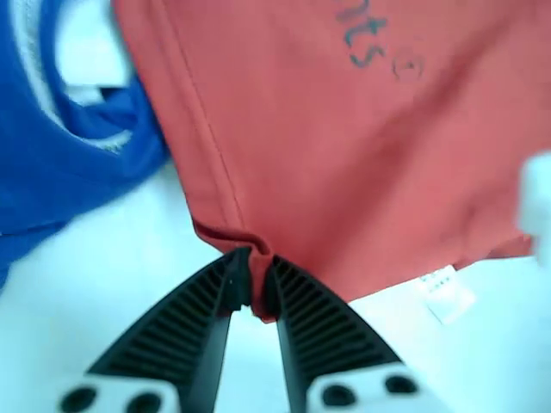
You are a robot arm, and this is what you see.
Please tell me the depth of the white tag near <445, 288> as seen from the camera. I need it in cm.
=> 18.7 cm
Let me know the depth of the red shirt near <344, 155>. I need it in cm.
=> 16.9 cm
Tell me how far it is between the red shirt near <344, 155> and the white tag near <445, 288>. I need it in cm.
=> 8.2 cm
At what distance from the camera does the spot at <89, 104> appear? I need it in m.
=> 0.150 m
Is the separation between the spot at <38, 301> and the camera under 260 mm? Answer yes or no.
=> yes
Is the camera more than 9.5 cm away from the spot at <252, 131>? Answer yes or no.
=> yes
